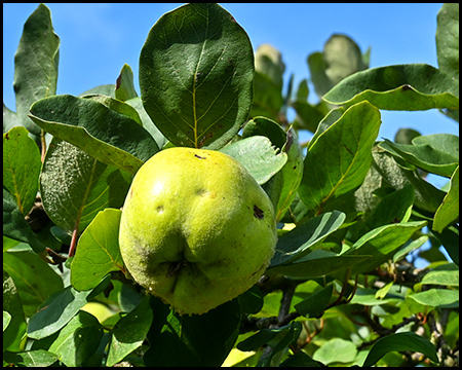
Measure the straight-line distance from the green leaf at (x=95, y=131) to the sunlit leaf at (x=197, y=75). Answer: 0.065 metres
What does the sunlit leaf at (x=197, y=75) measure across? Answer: 0.064 metres
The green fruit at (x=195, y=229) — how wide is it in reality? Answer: 0.079 metres
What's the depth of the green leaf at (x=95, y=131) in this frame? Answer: 0.492 metres
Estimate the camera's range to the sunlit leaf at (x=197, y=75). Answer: 0.498 metres
